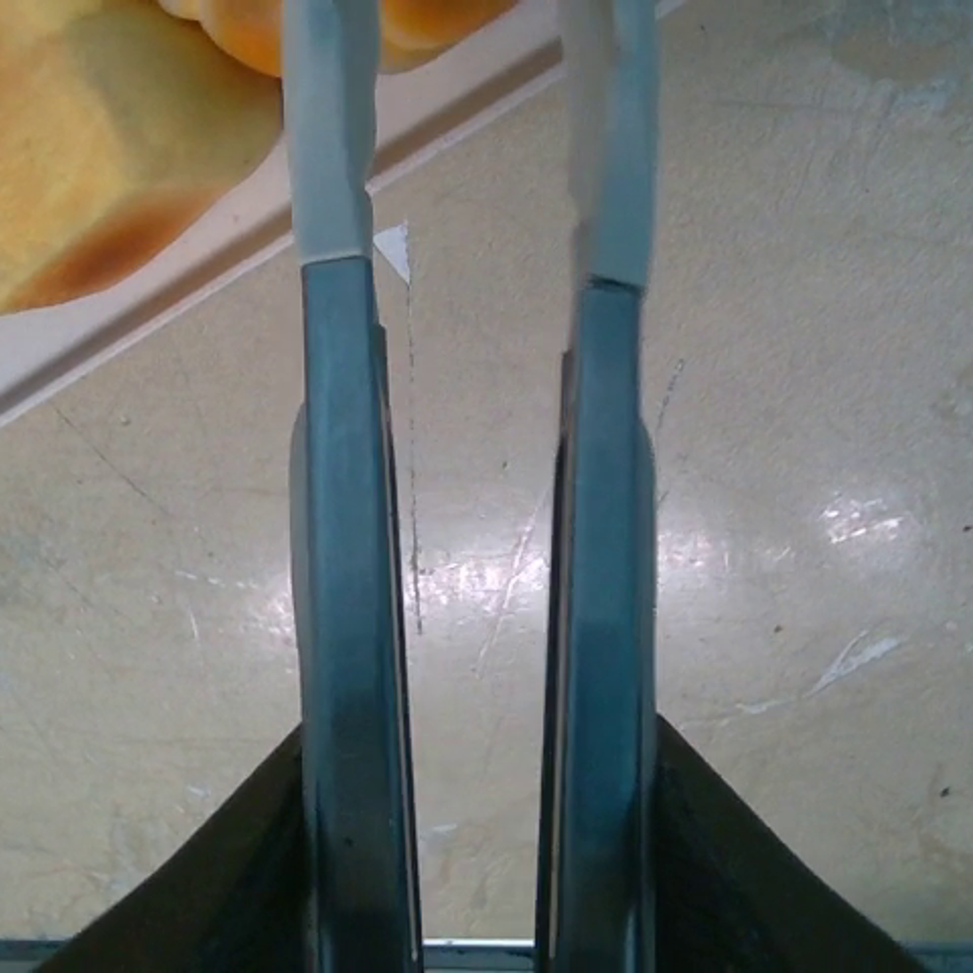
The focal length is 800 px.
Operator: What lateral direction should the gripper take to approach the oblong golden-orange toy loaf located at (39, 140)?
Robot: left
Operator: Which vertical direction in image space increases the gripper's clearance from the oblong golden-orange toy loaf located at (39, 140)?
Robot: down
Operator: Can you tell me whether moving the gripper 2 in forward would leave its fingertips short of the oblong golden-orange toy loaf located at (39, 140)? (yes/no)
Robot: yes
